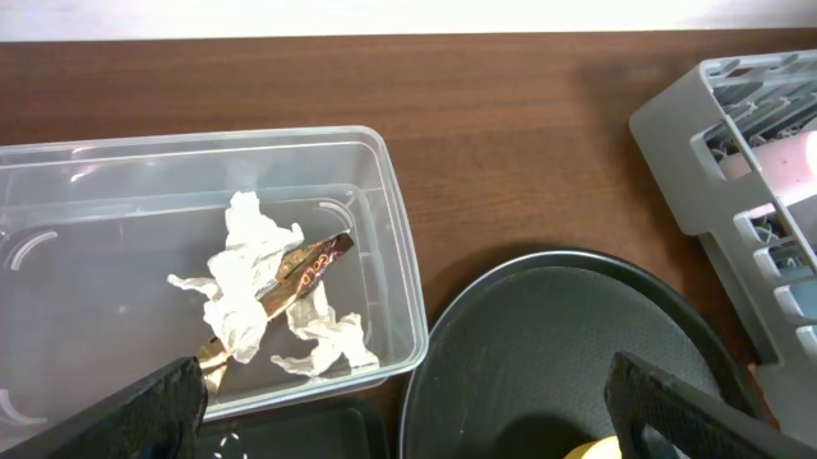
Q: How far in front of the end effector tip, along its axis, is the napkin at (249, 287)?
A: about 0.201 m
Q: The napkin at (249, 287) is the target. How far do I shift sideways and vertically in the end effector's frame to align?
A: left: 0.125 m; down: 0.111 m
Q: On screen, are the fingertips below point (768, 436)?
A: no
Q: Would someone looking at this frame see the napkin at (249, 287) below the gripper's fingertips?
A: no
